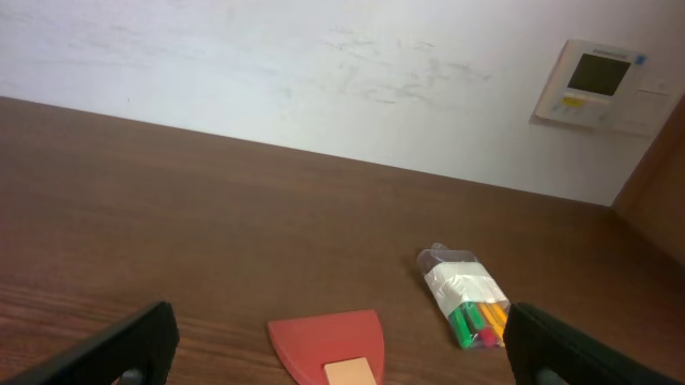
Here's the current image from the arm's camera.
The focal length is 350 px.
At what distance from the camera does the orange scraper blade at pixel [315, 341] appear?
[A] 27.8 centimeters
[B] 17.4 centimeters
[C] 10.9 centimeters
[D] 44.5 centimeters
A
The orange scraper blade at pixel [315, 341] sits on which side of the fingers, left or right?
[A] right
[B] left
B
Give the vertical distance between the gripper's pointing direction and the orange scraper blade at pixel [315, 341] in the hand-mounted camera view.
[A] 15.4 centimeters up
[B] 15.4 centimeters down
B
